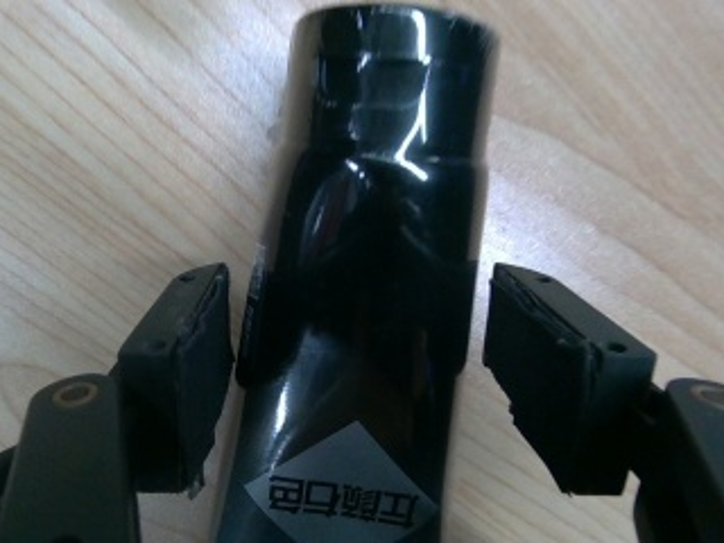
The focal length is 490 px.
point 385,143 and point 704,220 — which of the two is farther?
point 704,220

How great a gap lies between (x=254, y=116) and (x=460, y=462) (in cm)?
9.8

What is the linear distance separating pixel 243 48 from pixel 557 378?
9.2 cm

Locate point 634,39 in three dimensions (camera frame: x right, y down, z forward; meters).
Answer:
(0.065, -0.056, 0.124)

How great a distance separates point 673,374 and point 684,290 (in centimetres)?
2.2

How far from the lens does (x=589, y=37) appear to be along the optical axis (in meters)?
0.122

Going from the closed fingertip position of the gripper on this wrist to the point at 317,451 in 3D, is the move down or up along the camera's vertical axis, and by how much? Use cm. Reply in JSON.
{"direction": "down", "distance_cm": 2.8}

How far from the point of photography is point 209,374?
7.8 cm

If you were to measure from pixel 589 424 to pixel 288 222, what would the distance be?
51 mm

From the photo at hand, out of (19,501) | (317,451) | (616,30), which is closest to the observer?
(19,501)

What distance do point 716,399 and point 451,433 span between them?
0.037 m

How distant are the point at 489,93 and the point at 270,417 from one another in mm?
64

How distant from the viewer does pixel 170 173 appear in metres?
0.107

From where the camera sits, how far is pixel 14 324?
0.339 ft

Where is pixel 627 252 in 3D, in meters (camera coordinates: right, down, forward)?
(0.066, -0.005, 0.129)

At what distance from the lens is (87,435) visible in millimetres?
54

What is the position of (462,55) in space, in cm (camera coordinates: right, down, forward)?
(1.6, -3.4, 8.0)

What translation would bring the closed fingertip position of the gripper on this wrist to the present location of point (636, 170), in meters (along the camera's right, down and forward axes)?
(0.069, -0.031, 0.014)

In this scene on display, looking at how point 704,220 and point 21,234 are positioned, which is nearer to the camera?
point 21,234

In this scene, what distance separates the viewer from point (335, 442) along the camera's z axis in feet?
0.304

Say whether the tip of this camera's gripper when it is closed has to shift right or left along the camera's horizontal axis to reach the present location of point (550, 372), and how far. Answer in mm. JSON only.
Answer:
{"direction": "right", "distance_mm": 31}

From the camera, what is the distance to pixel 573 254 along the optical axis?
0.126 m

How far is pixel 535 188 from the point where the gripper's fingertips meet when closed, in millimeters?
52

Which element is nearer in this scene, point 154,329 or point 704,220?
point 154,329

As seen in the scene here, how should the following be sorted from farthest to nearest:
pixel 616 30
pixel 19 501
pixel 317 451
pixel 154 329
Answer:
pixel 616 30, pixel 317 451, pixel 154 329, pixel 19 501

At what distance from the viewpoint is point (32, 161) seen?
3.98 inches

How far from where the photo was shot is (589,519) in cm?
13.4
